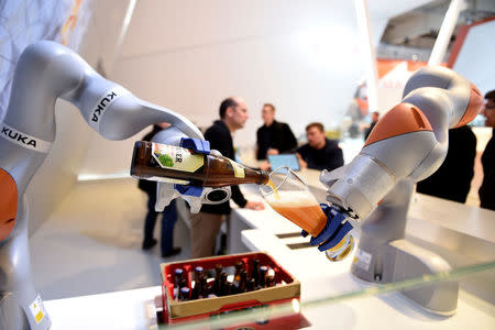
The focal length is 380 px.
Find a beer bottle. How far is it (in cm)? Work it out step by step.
Position in the image: (189, 167)
Endpoints: (132, 157), (267, 179)
Size in pixels = √((267 - 132)² + (179 - 157)²) = 137 px
Physical size ≈ 23.9 cm
Depth = focal length · physical size / size in pixels = 380 · 23.9 / 137 = 66.3 cm
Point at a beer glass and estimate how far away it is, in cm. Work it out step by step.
Position in the image: (300, 207)
Endpoints: (270, 174), (347, 254)
Size in pixels = √((347 - 270)² + (254 - 174)²) = 111 px
Physical size ≈ 22.9 cm
Depth = focal length · physical size / size in pixels = 380 · 22.9 / 111 = 78.4 cm
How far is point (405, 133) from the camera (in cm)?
84.1
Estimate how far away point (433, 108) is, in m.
0.920
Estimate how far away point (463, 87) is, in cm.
98.9
